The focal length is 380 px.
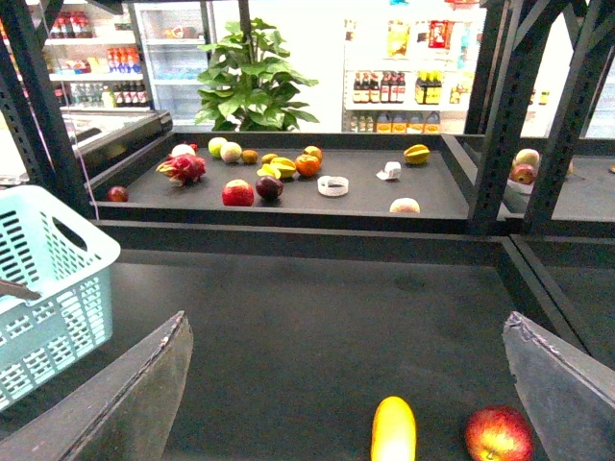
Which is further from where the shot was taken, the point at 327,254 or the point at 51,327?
the point at 327,254

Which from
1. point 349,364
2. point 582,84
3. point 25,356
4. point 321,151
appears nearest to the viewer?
point 25,356

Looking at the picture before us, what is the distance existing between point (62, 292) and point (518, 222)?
37.04 inches

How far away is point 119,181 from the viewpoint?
1.218 m

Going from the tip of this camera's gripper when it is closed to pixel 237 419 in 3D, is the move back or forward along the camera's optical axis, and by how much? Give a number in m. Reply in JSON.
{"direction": "forward", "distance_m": 0.457}

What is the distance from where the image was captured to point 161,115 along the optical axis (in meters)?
1.590

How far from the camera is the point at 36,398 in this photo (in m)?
0.553

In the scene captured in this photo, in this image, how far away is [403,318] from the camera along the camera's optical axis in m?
0.730

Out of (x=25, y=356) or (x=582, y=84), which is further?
(x=582, y=84)

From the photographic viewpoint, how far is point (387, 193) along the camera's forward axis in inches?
47.42

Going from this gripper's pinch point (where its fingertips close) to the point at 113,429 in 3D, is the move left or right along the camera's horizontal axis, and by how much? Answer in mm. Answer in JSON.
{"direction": "left", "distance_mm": 42}

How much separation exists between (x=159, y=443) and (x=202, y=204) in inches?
44.18

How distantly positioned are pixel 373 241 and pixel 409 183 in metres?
0.478

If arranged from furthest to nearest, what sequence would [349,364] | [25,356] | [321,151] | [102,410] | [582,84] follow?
[321,151] → [582,84] → [349,364] → [25,356] → [102,410]

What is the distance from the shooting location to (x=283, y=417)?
559mm

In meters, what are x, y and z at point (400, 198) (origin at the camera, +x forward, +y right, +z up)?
(1.176, 0.283, 0.113)

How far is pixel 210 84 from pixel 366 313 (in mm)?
2067

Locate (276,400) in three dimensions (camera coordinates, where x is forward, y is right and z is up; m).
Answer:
(0.584, -0.049, -0.253)

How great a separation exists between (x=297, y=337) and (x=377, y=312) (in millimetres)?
167

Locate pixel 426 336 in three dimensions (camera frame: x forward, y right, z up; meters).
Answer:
(0.691, 0.214, -0.184)

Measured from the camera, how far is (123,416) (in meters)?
0.069

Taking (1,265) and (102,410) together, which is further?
(1,265)

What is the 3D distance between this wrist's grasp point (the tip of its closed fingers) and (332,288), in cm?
71.6

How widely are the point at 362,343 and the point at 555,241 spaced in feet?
1.698

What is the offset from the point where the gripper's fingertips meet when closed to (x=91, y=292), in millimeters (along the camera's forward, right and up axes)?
(430, -310, -58)

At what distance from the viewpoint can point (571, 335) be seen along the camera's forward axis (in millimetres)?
615

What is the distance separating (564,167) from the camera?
802 millimetres
